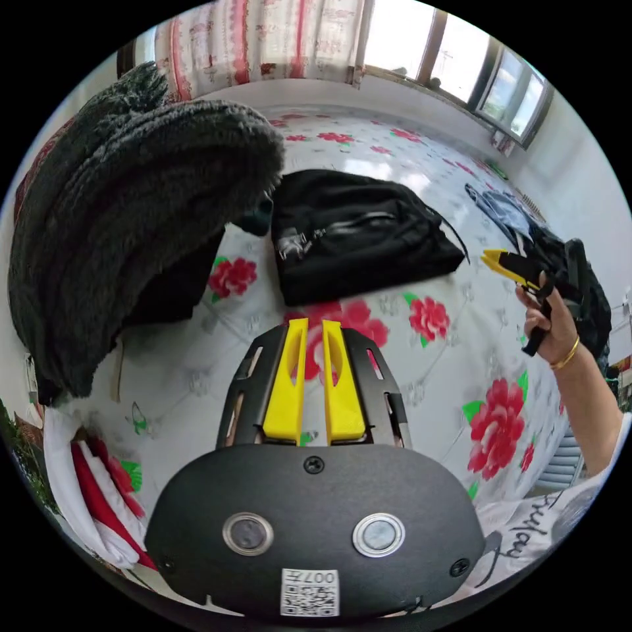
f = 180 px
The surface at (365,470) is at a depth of 4 centimetres.
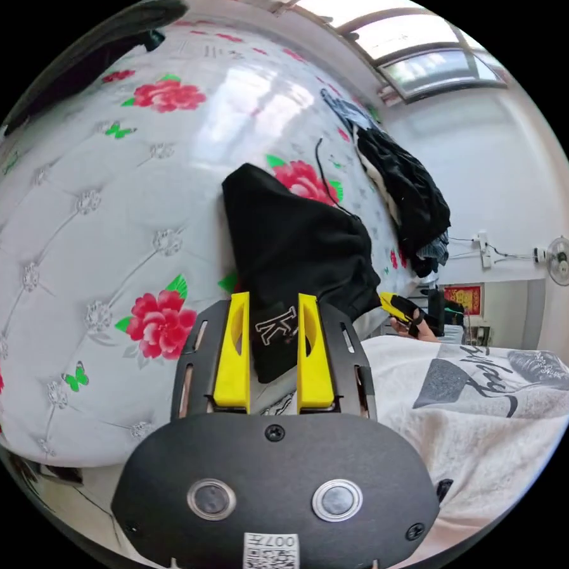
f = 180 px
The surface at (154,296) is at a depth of 12 centimetres.
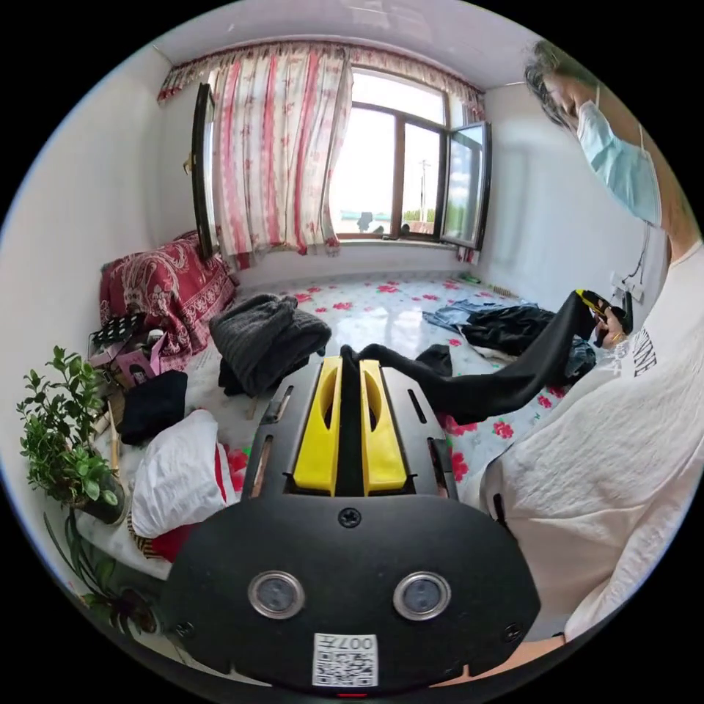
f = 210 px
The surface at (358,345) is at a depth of 111 centimetres.
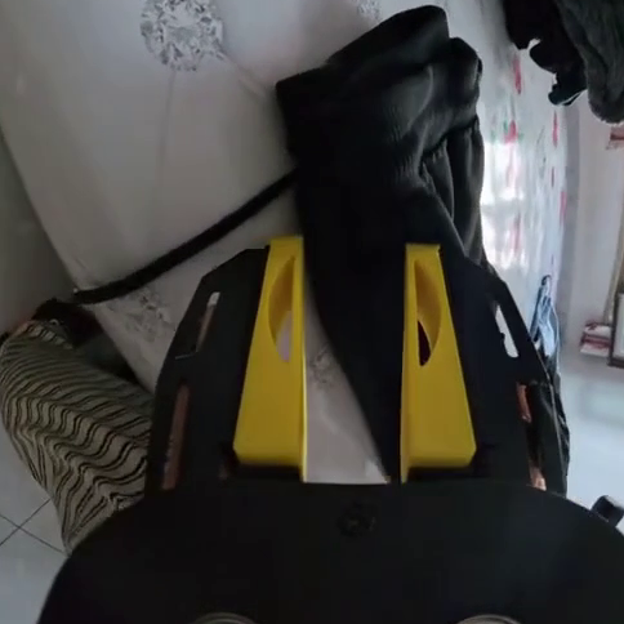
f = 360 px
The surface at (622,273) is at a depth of 193 centimetres.
